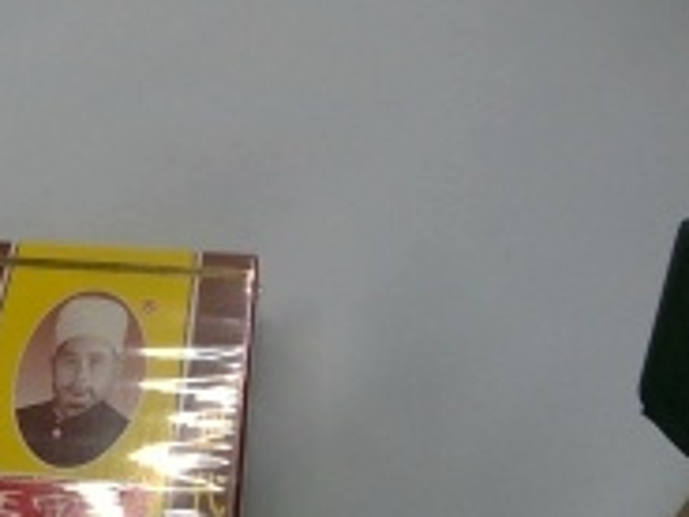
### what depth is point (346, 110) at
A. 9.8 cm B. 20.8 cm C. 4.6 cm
B

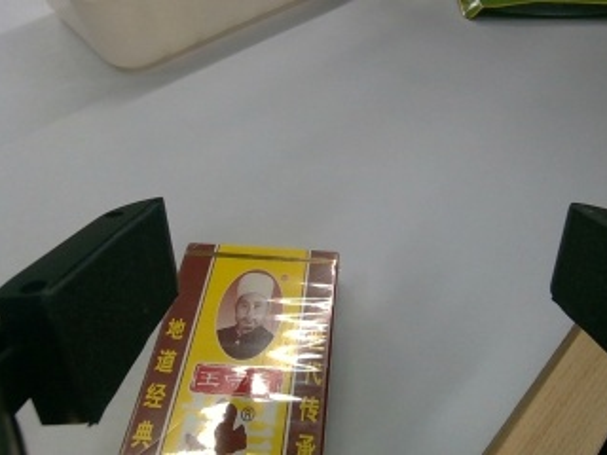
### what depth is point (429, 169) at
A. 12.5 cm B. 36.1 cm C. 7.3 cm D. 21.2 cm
D

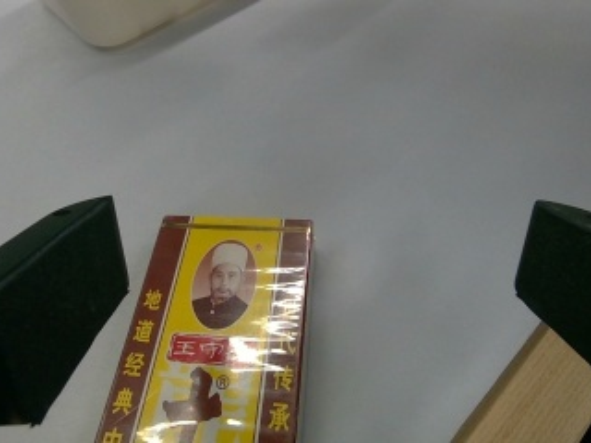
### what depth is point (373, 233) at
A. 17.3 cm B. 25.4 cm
A

